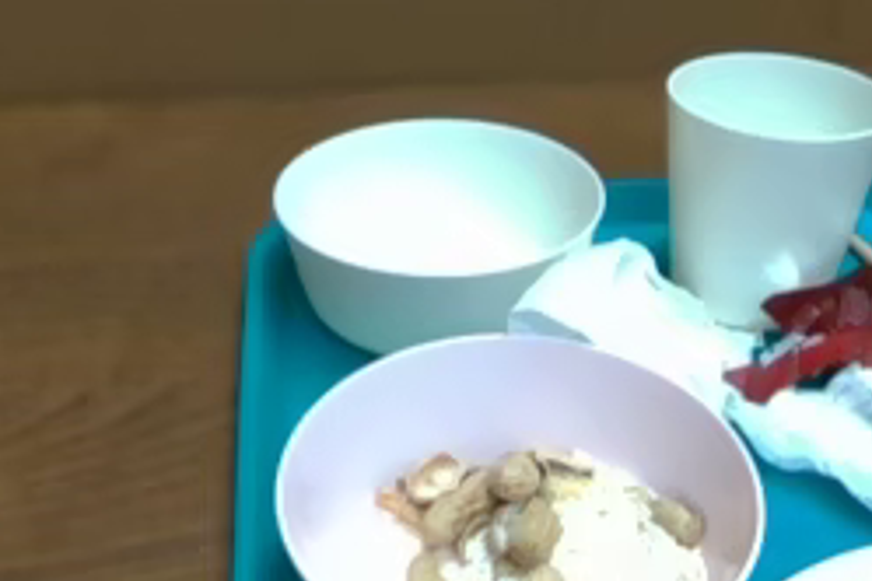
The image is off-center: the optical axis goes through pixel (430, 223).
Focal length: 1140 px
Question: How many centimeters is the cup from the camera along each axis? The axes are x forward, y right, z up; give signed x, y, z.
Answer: (41.7, 14.3, 4.4)

